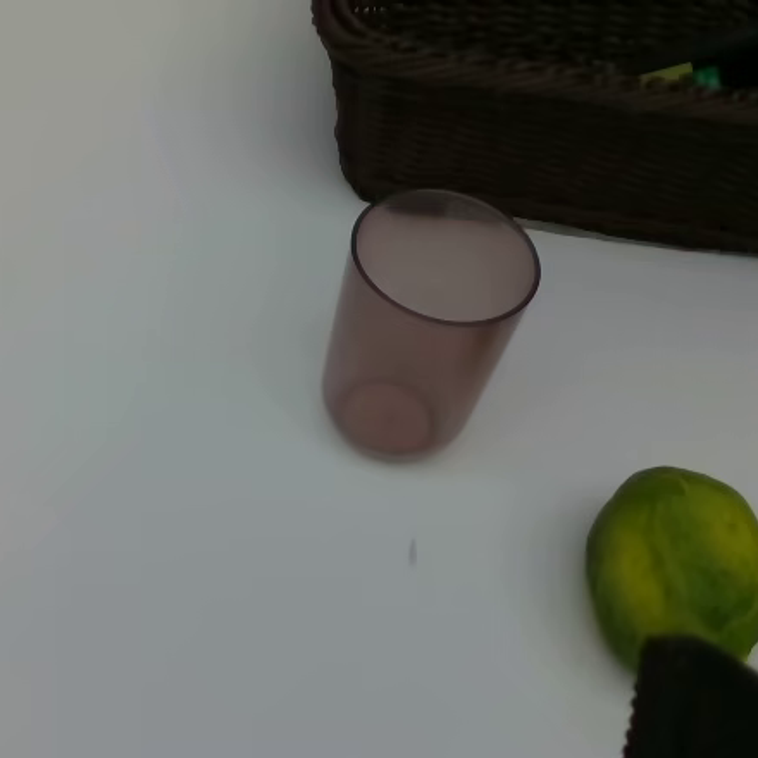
**Question:** To slide the mauve cup until it touches the green fruit at column 677, row 546, which way, right or left, must the mauve cup be pushed as seen in the image?
**Answer:** Right.

**Question:** From the camera's view, the space between the green fruit at column 677, row 546 and the mauve cup lies on which side of the green fruit at column 677, row 546, left or right?
**Answer:** Left.

**Question:** With a dark bar growing down from the image's top, would the mauve cup stay uncovered longer than the green fruit at column 677, row 546?
**Answer:** No.

**Question:** If a grasp were aimed at the exact centre of this view, on which side of the gripper would the dark brown basket at column 498, row 102 be, left or right?
**Answer:** Right.

